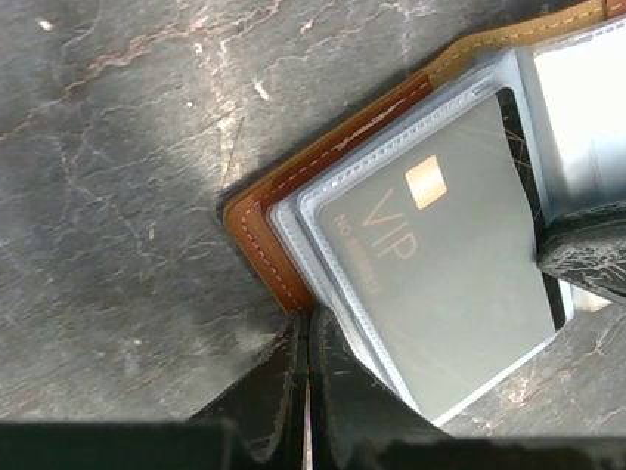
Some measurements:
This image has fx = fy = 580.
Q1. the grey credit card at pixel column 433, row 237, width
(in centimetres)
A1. 5.3 centimetres

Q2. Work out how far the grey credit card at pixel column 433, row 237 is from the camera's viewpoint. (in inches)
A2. 5.6 inches

